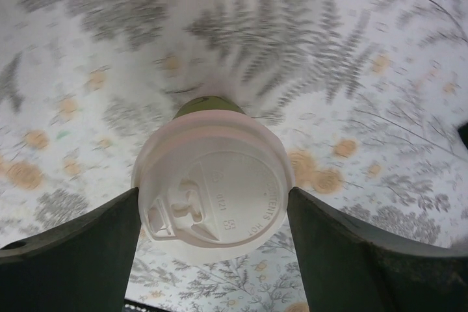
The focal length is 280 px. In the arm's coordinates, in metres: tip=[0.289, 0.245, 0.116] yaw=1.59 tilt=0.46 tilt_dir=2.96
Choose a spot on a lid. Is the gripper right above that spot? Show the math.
Lid: pixel (214, 175)
Spot straight below the gripper: (214, 193)
Offset right in the image: about -0.001 m
Offset up in the image: about 0.015 m
Image right, in the arm's axes = (cos(yaw), sin(yaw)) = (cos(1.59), sin(1.59)) = (-0.019, 1.000)
Image up, in the arm's axes = (-sin(yaw), cos(yaw)) = (-1.000, -0.019)
Move = offset right * image right + offset up * image up = -0.001 * (-0.019, 1.000) + 0.015 * (-1.000, -0.019) = (-0.015, -0.001) m
New position = tip + move = (0.289, 0.245) + (-0.015, -0.001) = (0.274, 0.244) m
Length of the move = sqrt((-0.015)^2 + (-0.001)^2) = 0.015 m
Lined up (within 0.02 m)? 0.015 < 0.02, so yes
